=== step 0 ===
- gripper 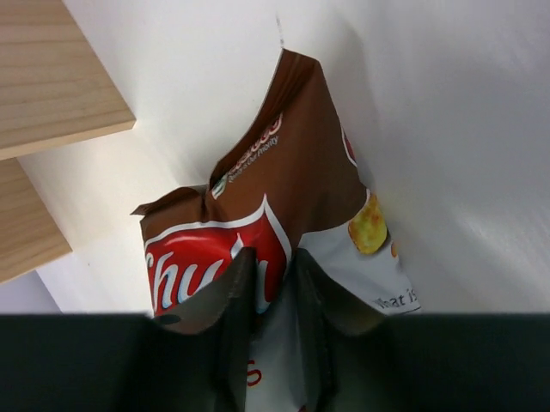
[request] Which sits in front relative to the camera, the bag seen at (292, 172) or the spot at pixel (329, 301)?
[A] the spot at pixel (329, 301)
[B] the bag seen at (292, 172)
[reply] [A] the spot at pixel (329, 301)
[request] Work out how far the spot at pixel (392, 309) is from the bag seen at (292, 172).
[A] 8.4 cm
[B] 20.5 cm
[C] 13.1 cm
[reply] [A] 8.4 cm
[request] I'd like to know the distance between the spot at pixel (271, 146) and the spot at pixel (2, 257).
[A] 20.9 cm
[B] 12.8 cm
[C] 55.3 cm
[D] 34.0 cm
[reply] [C] 55.3 cm
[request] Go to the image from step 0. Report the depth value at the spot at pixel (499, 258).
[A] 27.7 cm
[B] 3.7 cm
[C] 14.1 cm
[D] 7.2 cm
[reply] [C] 14.1 cm
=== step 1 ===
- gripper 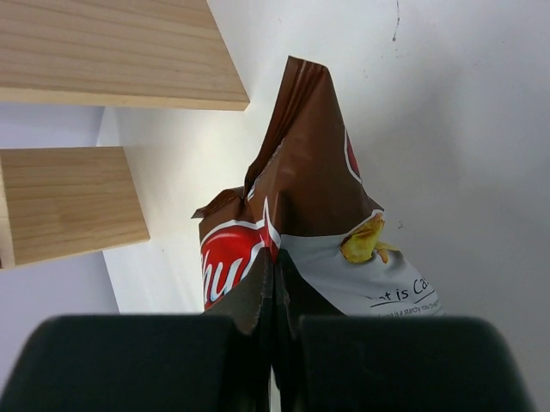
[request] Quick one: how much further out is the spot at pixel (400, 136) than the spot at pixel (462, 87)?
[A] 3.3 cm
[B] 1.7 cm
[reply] [A] 3.3 cm
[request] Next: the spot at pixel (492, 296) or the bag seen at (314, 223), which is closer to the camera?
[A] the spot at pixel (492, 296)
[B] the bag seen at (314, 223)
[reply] [B] the bag seen at (314, 223)
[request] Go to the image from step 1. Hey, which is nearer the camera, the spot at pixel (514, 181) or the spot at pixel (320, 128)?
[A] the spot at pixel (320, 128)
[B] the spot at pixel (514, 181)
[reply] [A] the spot at pixel (320, 128)
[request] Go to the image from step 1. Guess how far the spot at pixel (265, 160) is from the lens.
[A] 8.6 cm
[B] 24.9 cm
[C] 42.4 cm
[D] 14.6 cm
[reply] [D] 14.6 cm
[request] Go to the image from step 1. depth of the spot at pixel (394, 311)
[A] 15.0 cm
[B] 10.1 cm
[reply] [A] 15.0 cm
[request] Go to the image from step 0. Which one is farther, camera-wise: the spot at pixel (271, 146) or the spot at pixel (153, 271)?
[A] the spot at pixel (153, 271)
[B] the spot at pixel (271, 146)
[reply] [A] the spot at pixel (153, 271)
